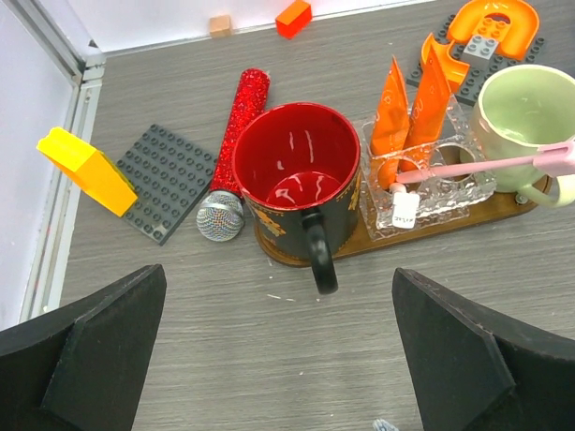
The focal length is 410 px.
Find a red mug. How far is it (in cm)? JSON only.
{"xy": [297, 149], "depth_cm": 39.1}
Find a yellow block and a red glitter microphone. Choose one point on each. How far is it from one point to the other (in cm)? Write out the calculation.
Yellow block: at (81, 161), depth ~ 40.0 cm
Red glitter microphone: at (219, 215), depth ~ 41.9 cm
Gap in the image plane ~ 14.4 cm
Depth gap = 41.9 - 40.0 = 1.9 cm
Straight-line distance = sqrt(gap in the image plane**2 + depth gap**2) = sqrt(14.4**2 + 1.9**2) = 14.5 cm
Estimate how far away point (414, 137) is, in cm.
34.9
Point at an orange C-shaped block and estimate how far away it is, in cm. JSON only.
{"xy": [454, 67], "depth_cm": 48.5}
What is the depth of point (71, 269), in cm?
47.1
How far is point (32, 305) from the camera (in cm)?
49.9
